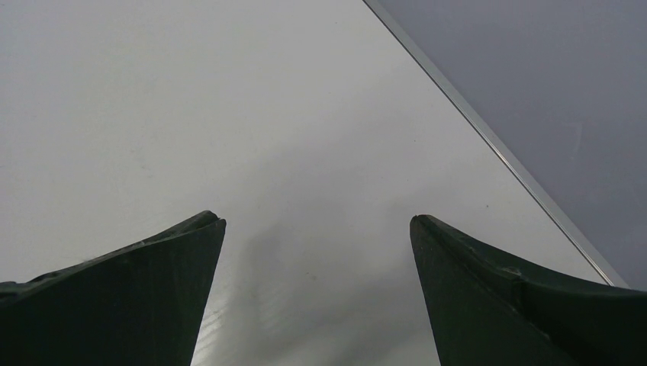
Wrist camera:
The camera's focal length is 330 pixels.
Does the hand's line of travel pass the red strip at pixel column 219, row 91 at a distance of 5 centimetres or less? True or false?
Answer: not in the image
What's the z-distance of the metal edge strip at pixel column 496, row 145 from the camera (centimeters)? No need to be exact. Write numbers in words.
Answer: twenty-four centimetres
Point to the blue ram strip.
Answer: no blue ram strip in view
